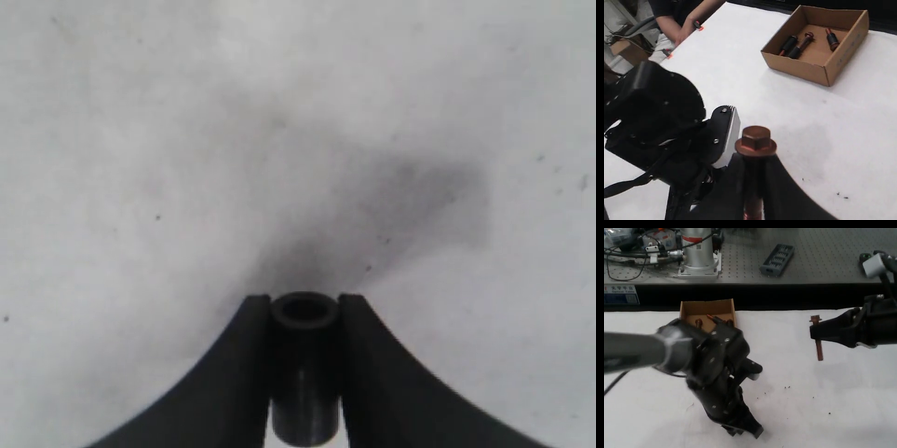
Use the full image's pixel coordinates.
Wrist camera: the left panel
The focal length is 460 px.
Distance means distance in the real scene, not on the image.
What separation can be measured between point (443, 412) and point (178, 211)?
8.8 centimetres

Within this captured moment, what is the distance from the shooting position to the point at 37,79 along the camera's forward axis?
4.72 inches

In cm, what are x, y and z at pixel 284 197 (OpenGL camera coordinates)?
(-0.4, 0.2, -13.4)

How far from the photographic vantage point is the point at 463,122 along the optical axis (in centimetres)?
13.9

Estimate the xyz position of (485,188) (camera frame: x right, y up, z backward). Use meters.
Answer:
(0.058, 0.005, -0.143)

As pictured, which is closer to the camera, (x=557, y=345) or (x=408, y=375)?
(x=408, y=375)

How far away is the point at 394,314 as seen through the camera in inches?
5.64

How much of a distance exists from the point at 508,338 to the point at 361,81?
9.5cm

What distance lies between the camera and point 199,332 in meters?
0.14

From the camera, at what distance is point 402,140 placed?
0.14 meters

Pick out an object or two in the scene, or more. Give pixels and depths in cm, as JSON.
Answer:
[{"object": "white worktop", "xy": [187, 141], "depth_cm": 12.8}, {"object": "black sleeve", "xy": [304, 373], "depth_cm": 10.1}]

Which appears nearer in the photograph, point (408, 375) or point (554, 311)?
point (408, 375)

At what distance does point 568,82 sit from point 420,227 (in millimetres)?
64

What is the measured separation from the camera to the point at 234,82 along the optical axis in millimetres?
127

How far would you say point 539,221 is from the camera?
0.484ft

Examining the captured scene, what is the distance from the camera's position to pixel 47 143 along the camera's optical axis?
4.81 inches

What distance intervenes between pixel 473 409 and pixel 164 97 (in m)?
0.10

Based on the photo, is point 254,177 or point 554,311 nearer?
point 254,177
